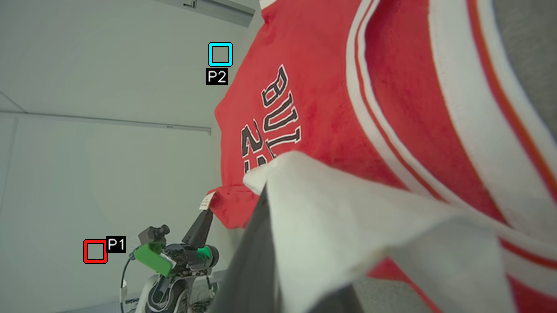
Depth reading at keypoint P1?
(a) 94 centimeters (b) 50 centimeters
(a)
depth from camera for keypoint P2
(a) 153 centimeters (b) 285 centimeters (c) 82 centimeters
(c)
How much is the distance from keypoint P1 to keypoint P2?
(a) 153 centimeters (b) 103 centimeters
(b)
